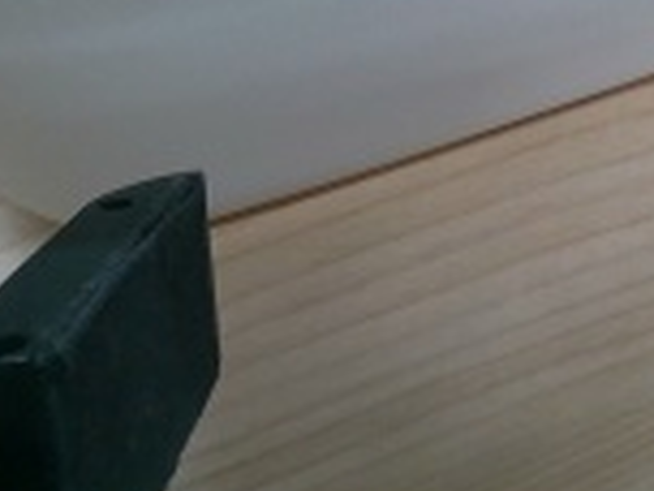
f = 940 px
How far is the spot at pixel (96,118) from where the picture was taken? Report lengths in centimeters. 12.4 cm, roughly.
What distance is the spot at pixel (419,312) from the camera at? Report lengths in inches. 6.7 in or so.
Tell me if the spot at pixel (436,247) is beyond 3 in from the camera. yes
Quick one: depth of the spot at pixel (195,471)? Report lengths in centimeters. Roughly 15.8 cm from the viewpoint.
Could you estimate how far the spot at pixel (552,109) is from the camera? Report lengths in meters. Roughly 0.189 m.
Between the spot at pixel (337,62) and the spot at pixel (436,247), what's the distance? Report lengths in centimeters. Around 5.3 cm.
